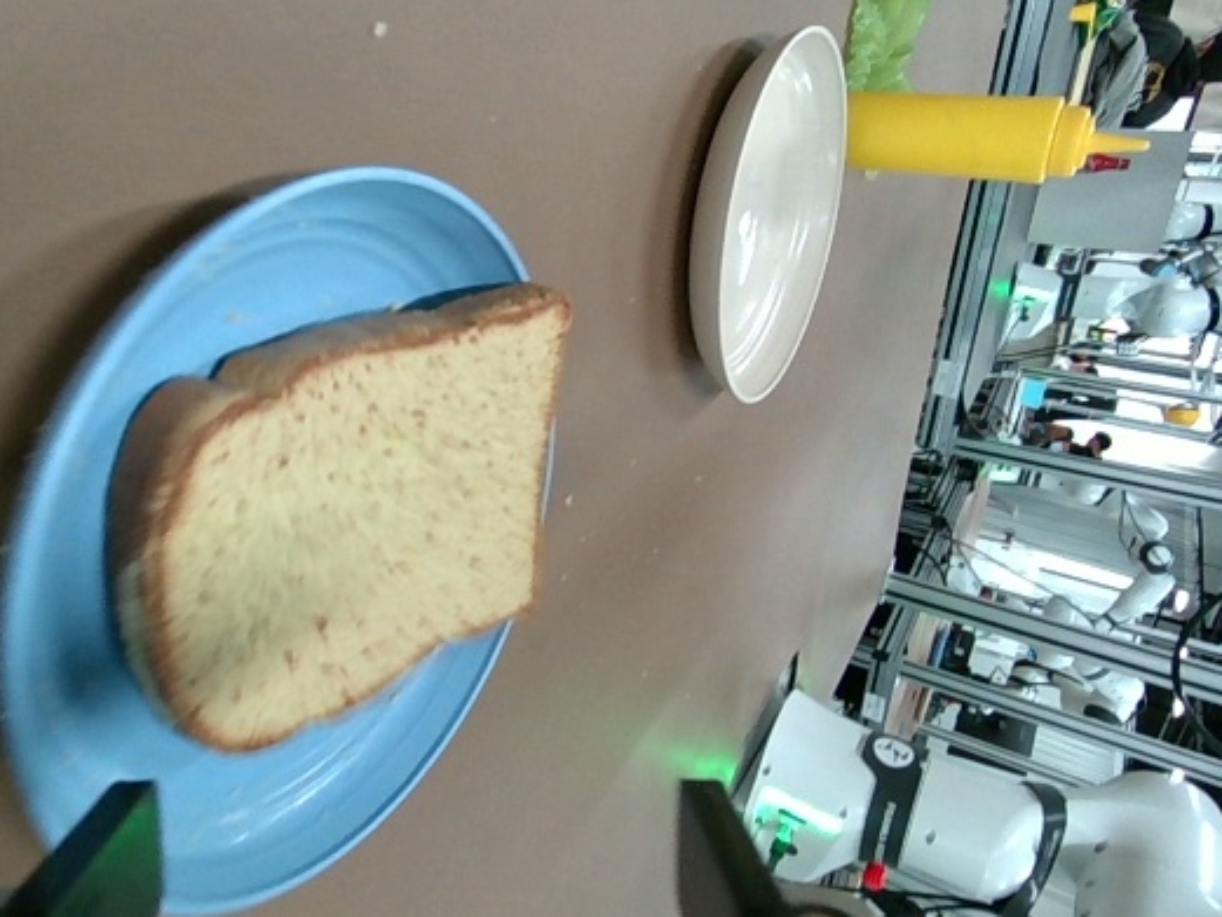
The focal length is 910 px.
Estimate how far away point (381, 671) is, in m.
0.275
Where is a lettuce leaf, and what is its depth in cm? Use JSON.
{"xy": [890, 8], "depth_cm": 60.9}
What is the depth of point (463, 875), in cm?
40.3
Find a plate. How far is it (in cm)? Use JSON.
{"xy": [777, 160], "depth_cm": 48.8}
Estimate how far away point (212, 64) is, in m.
0.201
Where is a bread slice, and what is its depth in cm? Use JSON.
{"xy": [327, 505], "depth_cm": 23.7}
